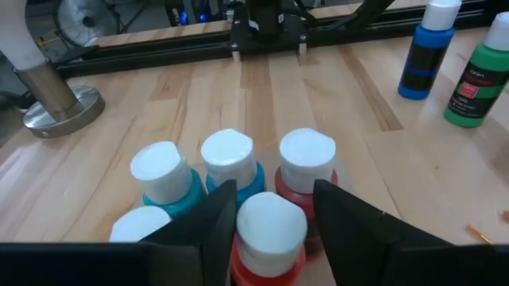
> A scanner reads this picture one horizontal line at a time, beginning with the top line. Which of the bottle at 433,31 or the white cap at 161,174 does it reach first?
the bottle
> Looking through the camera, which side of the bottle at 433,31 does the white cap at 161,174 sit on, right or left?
left
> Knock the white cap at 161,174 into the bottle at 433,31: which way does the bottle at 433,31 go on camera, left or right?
right
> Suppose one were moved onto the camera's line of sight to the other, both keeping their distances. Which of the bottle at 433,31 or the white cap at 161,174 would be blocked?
the bottle
